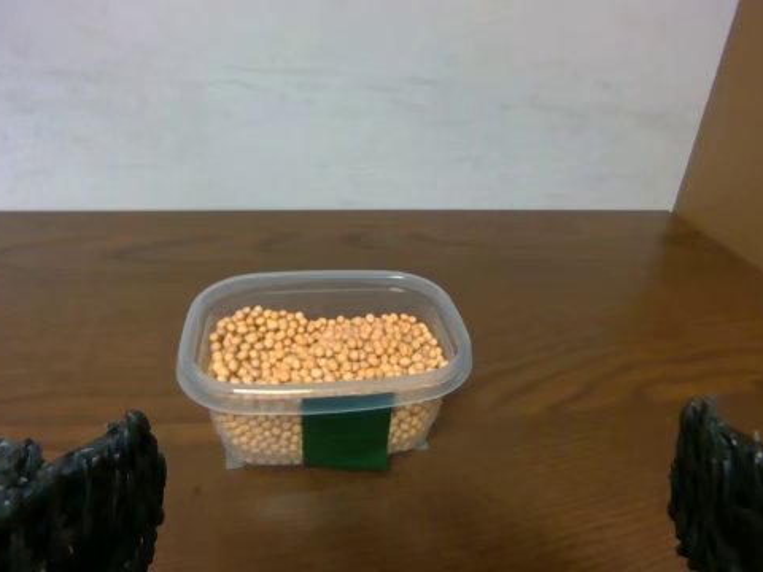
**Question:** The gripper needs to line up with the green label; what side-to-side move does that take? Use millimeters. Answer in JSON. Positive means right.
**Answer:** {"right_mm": -35}

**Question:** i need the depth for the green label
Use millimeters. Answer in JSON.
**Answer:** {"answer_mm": 273}

